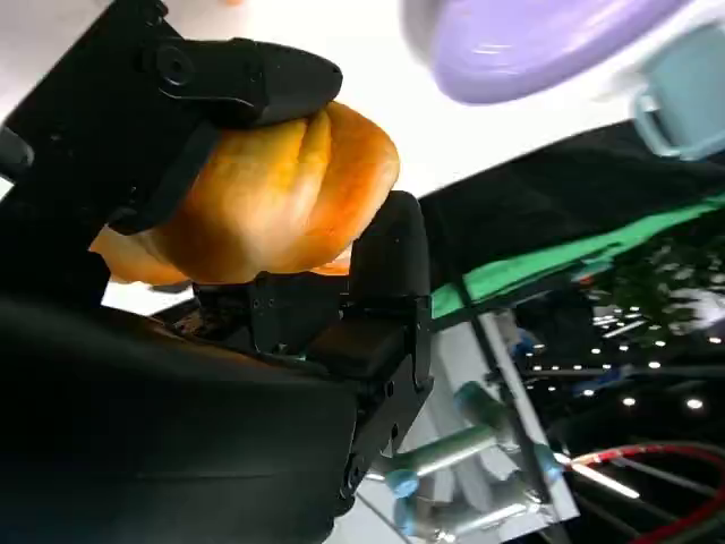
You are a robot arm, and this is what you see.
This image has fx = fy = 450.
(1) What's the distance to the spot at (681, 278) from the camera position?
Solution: 374 cm
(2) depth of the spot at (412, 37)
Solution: 25 cm
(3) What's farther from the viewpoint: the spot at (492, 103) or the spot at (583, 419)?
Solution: The spot at (583, 419)
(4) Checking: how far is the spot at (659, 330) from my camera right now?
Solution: 418 cm
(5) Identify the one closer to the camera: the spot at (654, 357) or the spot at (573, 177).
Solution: The spot at (573, 177)
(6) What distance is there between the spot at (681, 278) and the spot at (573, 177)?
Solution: 370 cm
